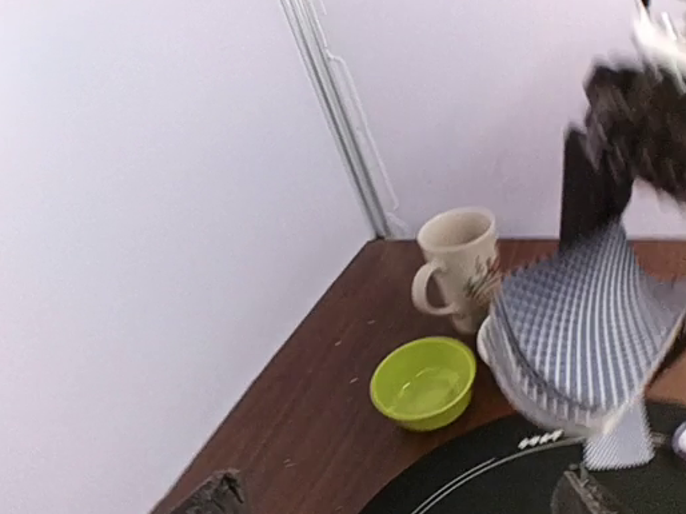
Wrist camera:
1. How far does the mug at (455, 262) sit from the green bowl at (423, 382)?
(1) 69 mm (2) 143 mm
2
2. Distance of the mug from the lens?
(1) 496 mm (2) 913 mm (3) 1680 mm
1
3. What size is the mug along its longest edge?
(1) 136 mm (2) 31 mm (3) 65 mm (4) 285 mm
1
